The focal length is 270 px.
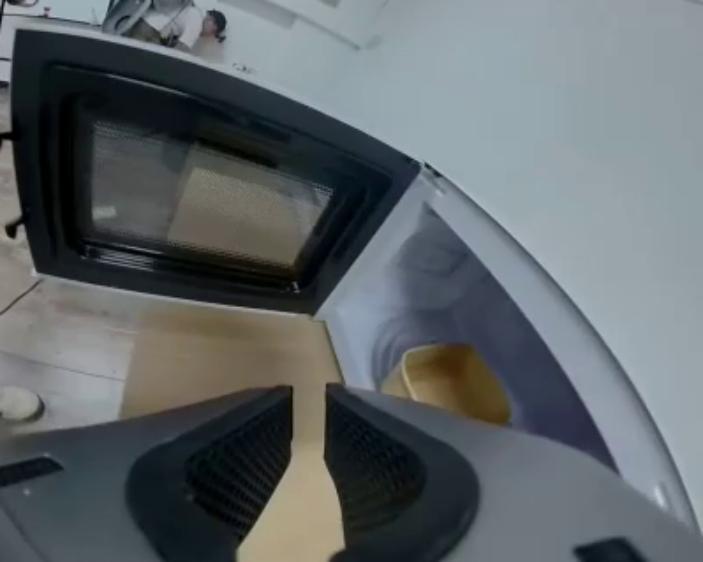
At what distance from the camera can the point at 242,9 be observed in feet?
4.523

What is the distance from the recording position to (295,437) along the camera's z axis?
0.254m

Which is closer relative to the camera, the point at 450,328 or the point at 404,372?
the point at 404,372

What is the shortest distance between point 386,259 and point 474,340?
27.5cm

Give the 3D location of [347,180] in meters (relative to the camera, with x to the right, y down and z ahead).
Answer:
(-0.002, -0.089, 0.228)

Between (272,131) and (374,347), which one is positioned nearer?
(272,131)

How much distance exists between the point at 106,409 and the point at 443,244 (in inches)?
16.93

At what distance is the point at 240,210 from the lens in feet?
0.728

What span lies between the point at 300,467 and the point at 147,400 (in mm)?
159

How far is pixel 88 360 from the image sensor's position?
0.580 ft

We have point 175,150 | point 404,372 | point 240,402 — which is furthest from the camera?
point 404,372

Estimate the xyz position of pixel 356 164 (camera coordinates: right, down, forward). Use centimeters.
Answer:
(0.6, -9.8, 21.2)

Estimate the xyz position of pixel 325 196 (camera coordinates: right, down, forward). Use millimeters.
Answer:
(-24, -79, 240)

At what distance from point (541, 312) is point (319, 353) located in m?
0.258

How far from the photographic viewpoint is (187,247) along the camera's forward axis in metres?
0.227

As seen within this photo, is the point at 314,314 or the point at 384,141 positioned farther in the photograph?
the point at 314,314

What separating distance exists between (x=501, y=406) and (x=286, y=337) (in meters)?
0.292

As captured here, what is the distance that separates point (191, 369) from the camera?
23.7 centimetres

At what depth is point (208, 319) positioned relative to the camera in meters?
0.283

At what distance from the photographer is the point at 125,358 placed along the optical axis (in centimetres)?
20.1

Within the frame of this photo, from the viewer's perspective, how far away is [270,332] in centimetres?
32.3

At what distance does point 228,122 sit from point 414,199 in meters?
0.183

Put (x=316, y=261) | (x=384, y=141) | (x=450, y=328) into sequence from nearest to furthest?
(x=384, y=141) → (x=316, y=261) → (x=450, y=328)
